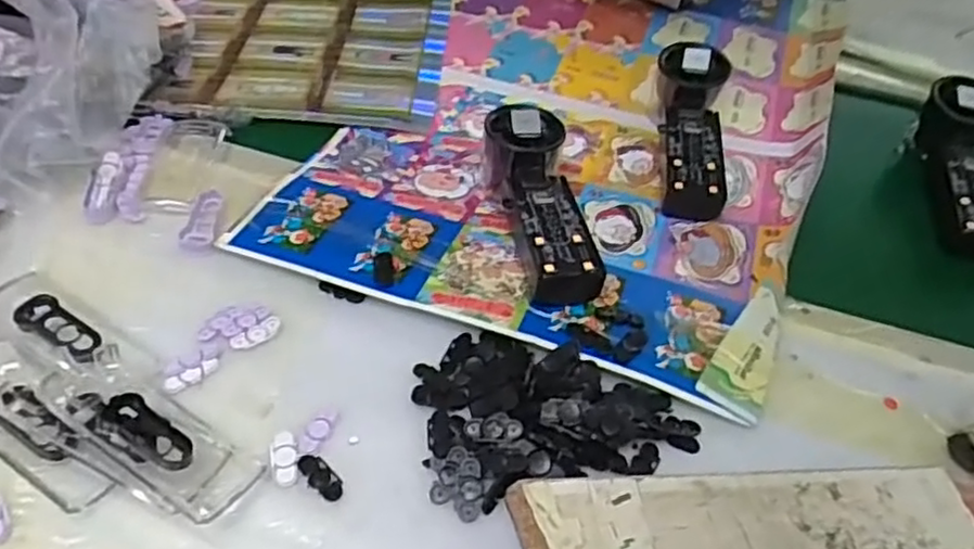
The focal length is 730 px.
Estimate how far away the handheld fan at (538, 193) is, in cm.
49.1
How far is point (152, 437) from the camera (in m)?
0.353
